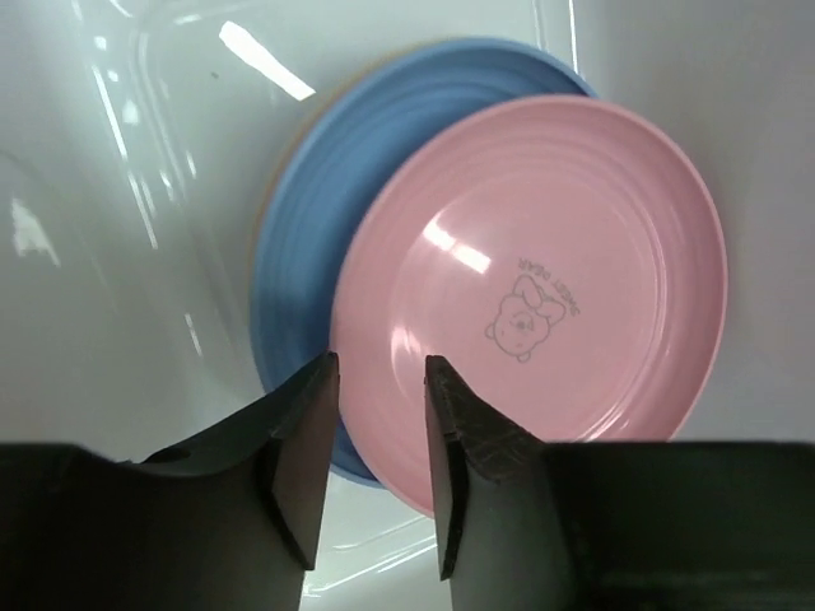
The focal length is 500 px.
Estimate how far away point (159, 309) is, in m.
0.237
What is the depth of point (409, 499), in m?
0.212
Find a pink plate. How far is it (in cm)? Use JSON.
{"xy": [541, 248], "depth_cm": 22.6}
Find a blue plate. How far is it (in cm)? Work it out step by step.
Position in the image: (439, 83)
Endpoints: (251, 300), (521, 44)
Apparent size = sqrt((521 - 251)^2 + (300 - 44)^2) = 372 px
Real size ≈ 14.0 cm
Depth = focal length * real size / apparent size = 500 * 14.0 / 372 = 18.8 cm
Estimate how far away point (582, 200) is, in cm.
22.3
